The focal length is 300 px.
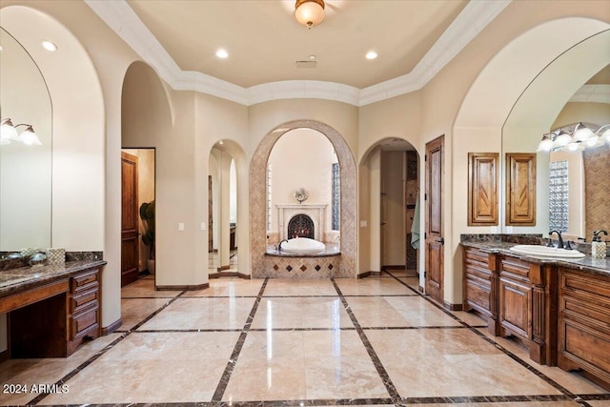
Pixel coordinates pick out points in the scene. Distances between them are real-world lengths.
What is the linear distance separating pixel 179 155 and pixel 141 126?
0.80m

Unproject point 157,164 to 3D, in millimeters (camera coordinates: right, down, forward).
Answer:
(-2481, -658, 5066)

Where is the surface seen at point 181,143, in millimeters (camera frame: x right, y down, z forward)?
(-2080, -1012, 5066)

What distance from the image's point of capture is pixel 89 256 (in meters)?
3.20

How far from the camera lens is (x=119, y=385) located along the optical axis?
2363mm

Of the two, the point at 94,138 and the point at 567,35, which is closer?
the point at 567,35

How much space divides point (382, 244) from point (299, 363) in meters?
4.76

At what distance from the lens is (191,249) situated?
5.10 m

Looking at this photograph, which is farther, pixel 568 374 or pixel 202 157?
pixel 202 157

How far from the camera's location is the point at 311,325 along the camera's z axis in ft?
11.7

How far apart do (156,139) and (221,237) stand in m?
2.43

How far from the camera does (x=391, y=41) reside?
4.04 meters

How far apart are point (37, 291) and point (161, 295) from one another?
2.47 metres

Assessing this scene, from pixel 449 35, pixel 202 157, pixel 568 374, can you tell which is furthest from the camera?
pixel 202 157

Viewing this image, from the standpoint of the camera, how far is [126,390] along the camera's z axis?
230cm

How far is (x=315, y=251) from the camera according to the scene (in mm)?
6426

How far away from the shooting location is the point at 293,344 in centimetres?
307

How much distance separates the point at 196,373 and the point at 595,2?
165 inches

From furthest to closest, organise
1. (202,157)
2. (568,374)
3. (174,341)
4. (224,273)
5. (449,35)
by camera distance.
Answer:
1. (224,273)
2. (202,157)
3. (449,35)
4. (174,341)
5. (568,374)

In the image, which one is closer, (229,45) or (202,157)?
(229,45)

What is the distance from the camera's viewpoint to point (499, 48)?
312cm

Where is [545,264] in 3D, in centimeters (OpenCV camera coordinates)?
(211, 54, 264)

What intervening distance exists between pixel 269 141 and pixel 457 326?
4.39m
